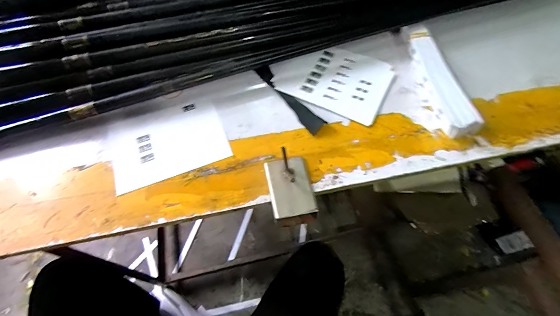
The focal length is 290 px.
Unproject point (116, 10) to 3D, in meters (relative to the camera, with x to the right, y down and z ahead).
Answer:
(-0.286, -0.258, 0.509)

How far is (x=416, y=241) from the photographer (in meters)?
1.027

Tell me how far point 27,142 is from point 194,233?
714 millimetres

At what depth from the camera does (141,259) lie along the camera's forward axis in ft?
3.472

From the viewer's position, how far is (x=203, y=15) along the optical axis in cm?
50.4

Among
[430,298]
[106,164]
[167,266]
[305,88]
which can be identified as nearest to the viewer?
[106,164]

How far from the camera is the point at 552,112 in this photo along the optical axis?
1.457ft

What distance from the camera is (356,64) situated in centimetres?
50.7

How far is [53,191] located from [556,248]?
2.816ft

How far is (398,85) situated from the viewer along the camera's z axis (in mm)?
480

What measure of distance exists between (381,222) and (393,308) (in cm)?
28.0

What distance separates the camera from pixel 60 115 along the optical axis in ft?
1.411

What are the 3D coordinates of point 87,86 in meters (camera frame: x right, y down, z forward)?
(-0.295, -0.109, 0.446)

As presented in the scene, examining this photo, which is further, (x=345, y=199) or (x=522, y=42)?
(x=345, y=199)

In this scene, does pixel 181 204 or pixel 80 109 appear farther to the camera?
pixel 80 109

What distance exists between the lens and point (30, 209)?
38.7 centimetres

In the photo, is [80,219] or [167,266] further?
[167,266]

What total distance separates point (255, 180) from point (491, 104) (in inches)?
15.41

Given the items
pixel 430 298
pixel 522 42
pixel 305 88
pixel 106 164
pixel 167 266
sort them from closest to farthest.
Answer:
1. pixel 106 164
2. pixel 305 88
3. pixel 522 42
4. pixel 430 298
5. pixel 167 266

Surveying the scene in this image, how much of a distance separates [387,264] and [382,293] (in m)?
0.097

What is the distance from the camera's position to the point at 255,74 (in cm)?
48.8

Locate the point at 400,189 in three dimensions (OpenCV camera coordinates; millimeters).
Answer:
(409, 105, 986)

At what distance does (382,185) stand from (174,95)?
755 millimetres
